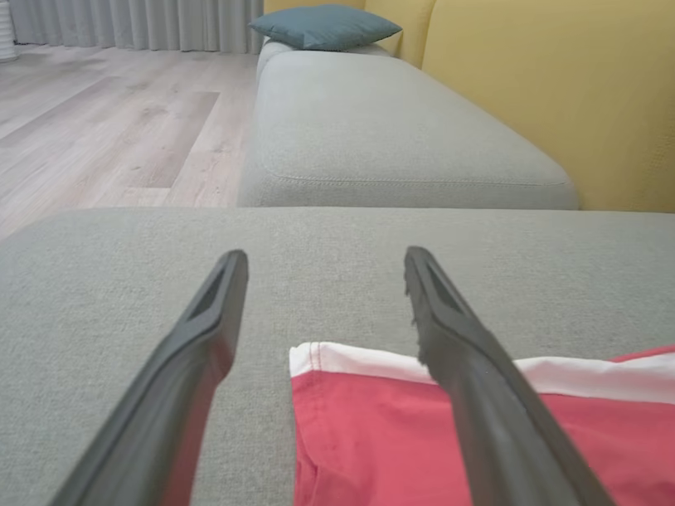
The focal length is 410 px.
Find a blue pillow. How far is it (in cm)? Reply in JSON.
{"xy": [324, 26], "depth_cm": 156.6}
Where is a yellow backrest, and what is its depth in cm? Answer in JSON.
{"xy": [623, 75], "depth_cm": 63.2}
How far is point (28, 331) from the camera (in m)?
0.273
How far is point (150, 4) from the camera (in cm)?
322.7
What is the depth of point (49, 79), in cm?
231.4
